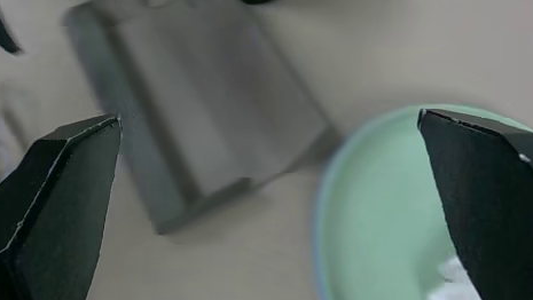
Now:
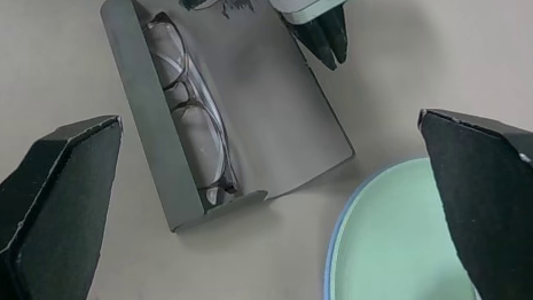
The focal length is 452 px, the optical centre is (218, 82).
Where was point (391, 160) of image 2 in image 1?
[372, 119]
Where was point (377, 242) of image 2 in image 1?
[369, 205]
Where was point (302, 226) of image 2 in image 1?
[289, 205]
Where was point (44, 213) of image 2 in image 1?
on the gripper
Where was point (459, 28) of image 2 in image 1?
out of view
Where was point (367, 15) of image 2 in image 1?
out of view
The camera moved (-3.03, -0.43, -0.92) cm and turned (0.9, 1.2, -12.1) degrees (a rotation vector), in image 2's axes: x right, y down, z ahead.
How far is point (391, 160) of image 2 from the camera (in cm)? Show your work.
In image 1: (372, 119)
Lens distortion: small
Without the rotation = (372, 119) rotated by (-0.9, -1.2, 12.1) degrees = (350, 156)
Disparity in x = 350 - 391 = -41 px
Pixels from centre = 350 - 218 = 132 px
Depth = (focal length · move right - pixels from centre · move ahead) / disparity = (452 · (-3.03) - 132 · (-0.92)) / (-41) = (-1369.56 - (-121.44)) / (-41) = -1248.12 / (-41) = 30.4 cm
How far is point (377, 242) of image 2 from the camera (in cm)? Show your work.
In image 1: (369, 205)
Lens distortion: small
Without the rotation = (369, 205) rotated by (-0.9, -1.2, 12.1) degrees = (330, 240)
Disparity in x = 330 - 377 = -47 px
Pixels from centre = 330 - 218 = 112 px
Depth = (focal length · move right - pixels from centre · move ahead) / disparity = (452 · (-3.03) - 112 · (-0.92)) / (-47) = (-1369.56 - (-103.04)) / (-47) = -1266.52 / (-47) = 26.9 cm
